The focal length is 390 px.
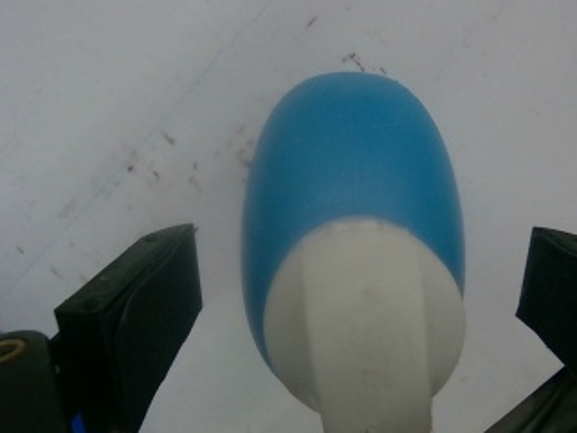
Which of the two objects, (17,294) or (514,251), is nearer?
(514,251)

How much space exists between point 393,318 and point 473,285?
226mm

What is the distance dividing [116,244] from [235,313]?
0.293ft

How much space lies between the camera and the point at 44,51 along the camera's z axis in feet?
0.822

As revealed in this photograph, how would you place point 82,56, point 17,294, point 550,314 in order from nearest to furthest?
point 550,314 < point 82,56 < point 17,294

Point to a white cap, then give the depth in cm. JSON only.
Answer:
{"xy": [352, 262], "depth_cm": 5.9}

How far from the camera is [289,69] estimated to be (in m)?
0.238

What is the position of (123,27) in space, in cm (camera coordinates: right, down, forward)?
(-9.9, -11.4, 24.4)

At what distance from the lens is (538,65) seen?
22.4cm

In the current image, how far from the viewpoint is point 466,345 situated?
0.252m

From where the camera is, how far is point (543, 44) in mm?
222

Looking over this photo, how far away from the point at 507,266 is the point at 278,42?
201 mm

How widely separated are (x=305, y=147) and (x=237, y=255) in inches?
7.17

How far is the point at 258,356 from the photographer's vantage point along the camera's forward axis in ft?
0.872

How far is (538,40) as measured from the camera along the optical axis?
22.2 cm

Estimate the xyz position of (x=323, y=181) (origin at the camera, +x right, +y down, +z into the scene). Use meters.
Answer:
(0.007, -0.007, 0.077)

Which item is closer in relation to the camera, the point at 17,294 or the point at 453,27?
the point at 453,27

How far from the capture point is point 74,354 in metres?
0.066
